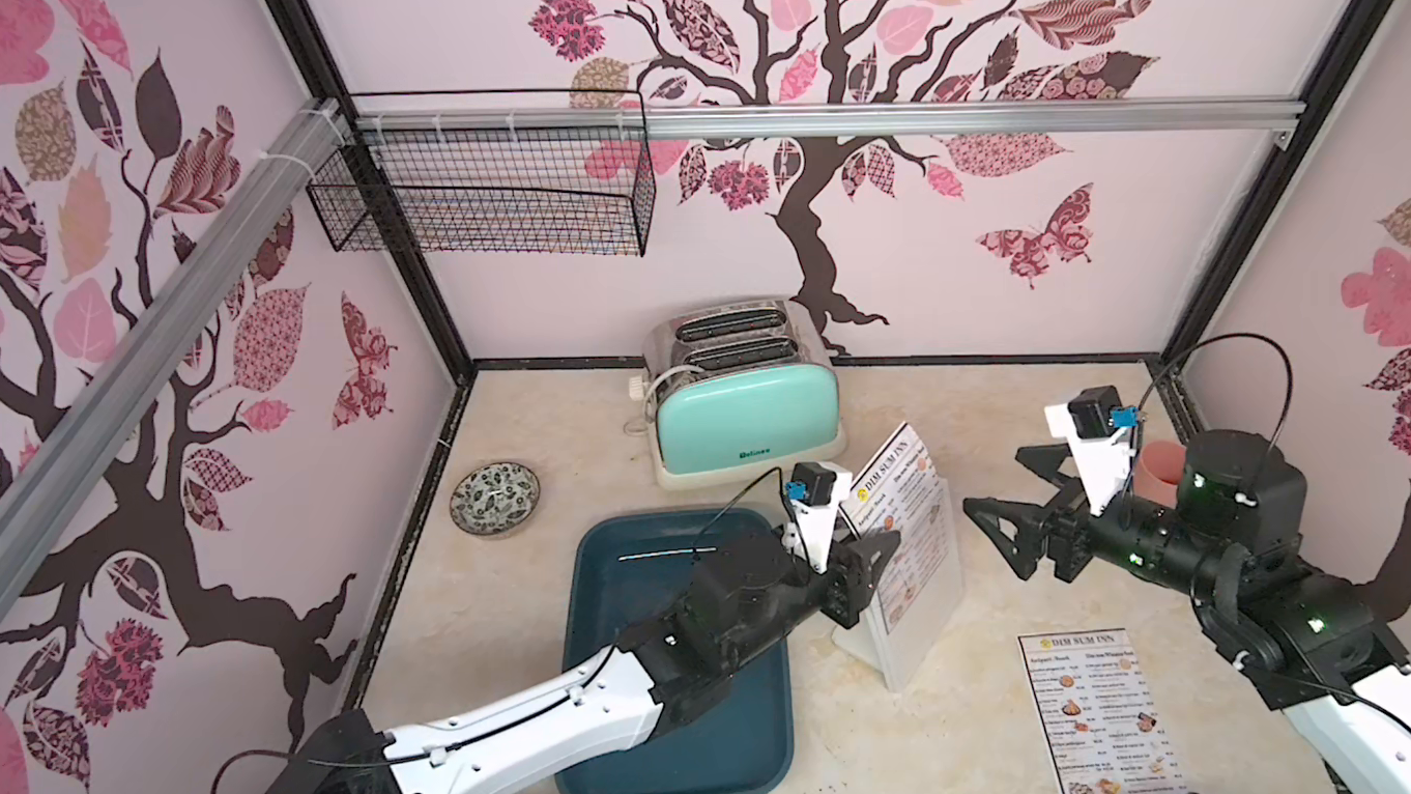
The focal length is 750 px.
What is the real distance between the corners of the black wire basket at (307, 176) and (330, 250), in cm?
8.3
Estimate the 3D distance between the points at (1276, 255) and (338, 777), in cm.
122.7
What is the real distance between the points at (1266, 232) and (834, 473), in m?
0.819
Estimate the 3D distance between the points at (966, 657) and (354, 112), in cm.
100.5
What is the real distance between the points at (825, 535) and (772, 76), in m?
0.597
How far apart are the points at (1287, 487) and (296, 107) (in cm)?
104.9
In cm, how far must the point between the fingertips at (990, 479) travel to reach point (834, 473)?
14.0
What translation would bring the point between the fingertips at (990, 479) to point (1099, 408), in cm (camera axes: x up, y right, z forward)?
5.8, 4.5, -12.3
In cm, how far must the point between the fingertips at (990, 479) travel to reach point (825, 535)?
15.4
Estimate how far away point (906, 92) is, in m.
0.946
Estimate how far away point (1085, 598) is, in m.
0.959
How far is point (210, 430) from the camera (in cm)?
73.7
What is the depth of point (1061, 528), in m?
0.564
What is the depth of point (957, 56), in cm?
91.1
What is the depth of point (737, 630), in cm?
59.3
